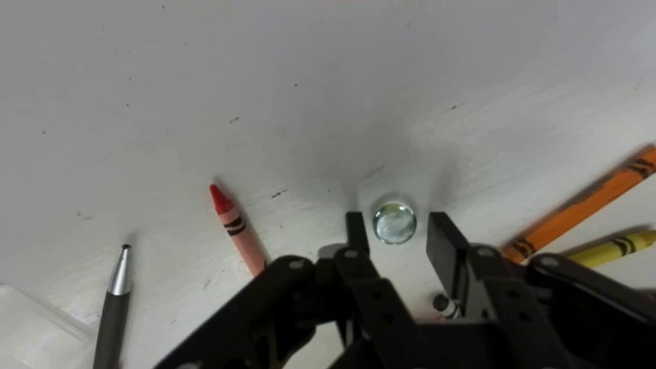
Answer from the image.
**Question:** Check whether the distance from the camera to pixel (145, 303) exceeds 9.2 centimetres. Answer yes or no.
**Answer:** Yes.

**Question:** What depth does the camera see pixel (450, 192) at? No need to be exact. Spell it out.
**Answer:** Seventeen centimetres.

**Question:** Which of pixel (481, 305) and pixel (371, 151) is the camera farther from?
**Answer:** Pixel (371, 151).

**Question:** How far is it from pixel (199, 255) over to pixel (145, 303)? No need to be exact. Spell it out.
**Answer:** Four centimetres.

**Question:** Guess how far pixel (544, 209) is from the lens. No need to be exact. Spell it out.
**Answer:** Eighteen centimetres.

**Question:** Give me the range from the camera to pixel (199, 255). No need to be exact. Spell it out.
**Answer:** Eighteen centimetres.

**Question:** Compute the norm of the vector from pixel (371, 151) to pixel (481, 305). No need to be exact. Spell it out.
**Answer:** Eight centimetres.

